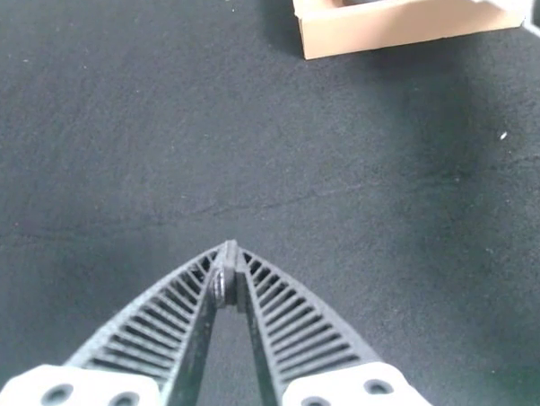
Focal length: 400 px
Which is more close to camera, pixel column 455, row 356 or pixel column 307, row 111?
Answer:
pixel column 455, row 356
What is the range offset of pixel column 178, row 154 behind pixel column 350, row 401? (in m)
Answer:
0.221
From where the camera sits, does pixel column 189, row 217 lie nearer than pixel column 237, row 57? Return a boolean.
Answer:
true
From the camera, how far is pixel column 464, row 401? (in m)
Answer:
0.205
